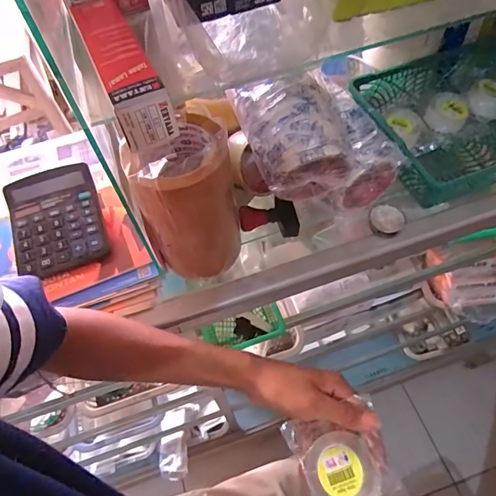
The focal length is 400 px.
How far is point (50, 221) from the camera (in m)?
0.540
